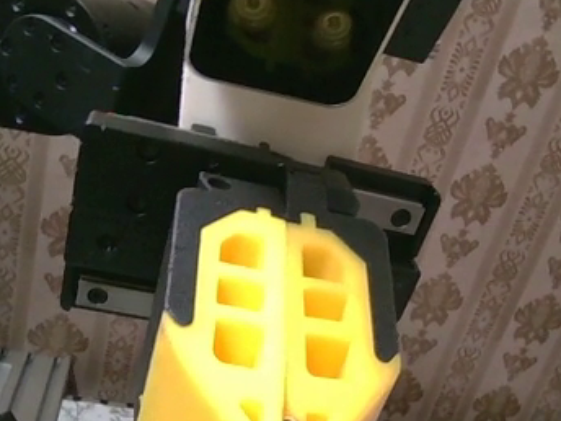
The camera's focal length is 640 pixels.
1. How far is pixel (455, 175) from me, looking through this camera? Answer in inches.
28.0 in
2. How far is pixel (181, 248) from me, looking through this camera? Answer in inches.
5.3 in
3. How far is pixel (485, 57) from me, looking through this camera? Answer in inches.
26.4 in
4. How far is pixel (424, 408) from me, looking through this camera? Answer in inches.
32.3 in
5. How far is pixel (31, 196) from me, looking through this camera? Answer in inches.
25.3 in
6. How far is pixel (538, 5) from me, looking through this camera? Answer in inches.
25.9 in
